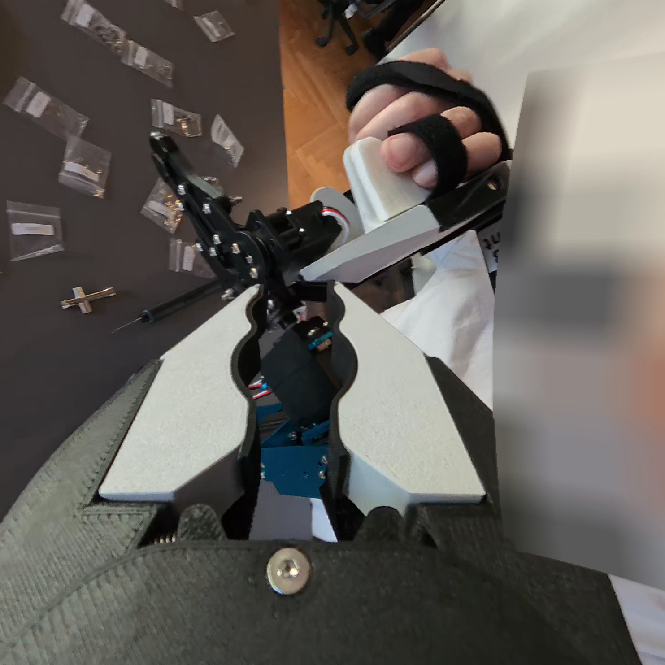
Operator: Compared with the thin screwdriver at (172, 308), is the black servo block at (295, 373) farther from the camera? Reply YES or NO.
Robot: NO.
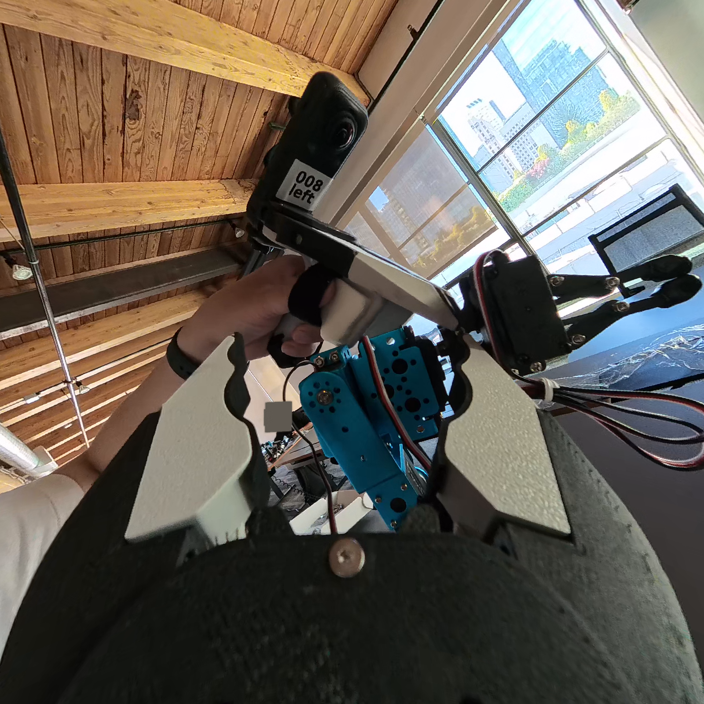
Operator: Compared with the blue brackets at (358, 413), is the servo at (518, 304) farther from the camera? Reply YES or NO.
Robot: NO.
